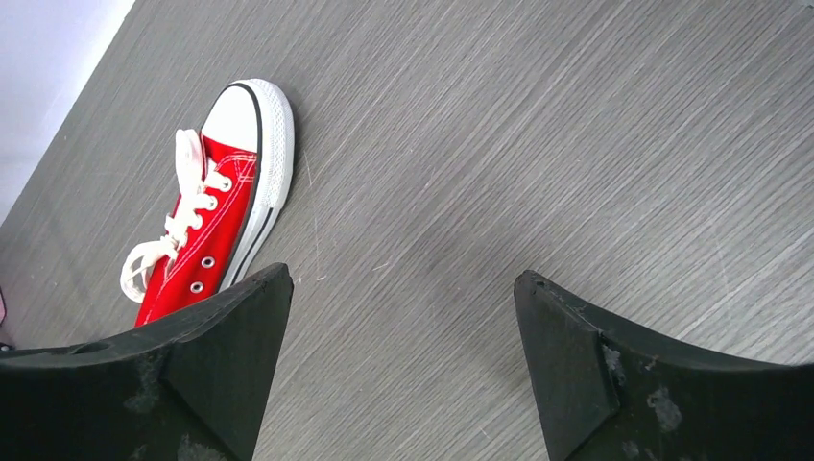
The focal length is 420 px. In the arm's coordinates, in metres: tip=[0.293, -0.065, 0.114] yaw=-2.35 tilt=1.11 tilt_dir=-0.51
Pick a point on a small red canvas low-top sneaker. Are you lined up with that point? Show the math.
Small red canvas low-top sneaker: at (232, 158)
Where the gripper would land if lowered vertically: (487, 287)
Offset right in the picture ≈ -0.158 m
Offset up in the picture ≈ 0.086 m
Picture right, in the arm's axes = (cos(yaw), sin(yaw)) = (cos(-2.35), sin(-2.35)) = (-0.703, -0.711)
Picture up, in the arm's axes = (-sin(yaw), cos(yaw)) = (0.711, -0.703)
Move = offset right · picture right + offset up · picture up = -0.158 · (-0.703, -0.711) + 0.086 · (0.711, -0.703) = (0.172, 0.052) m
Goal = tip + move = (0.293, -0.065) + (0.172, 0.052) = (0.465, -0.013) m
Length of the move = √(0.172² + 0.052²) = 0.180 m
Lined up (within 0.02 m)? 0.180 ≥ 0.02, so no
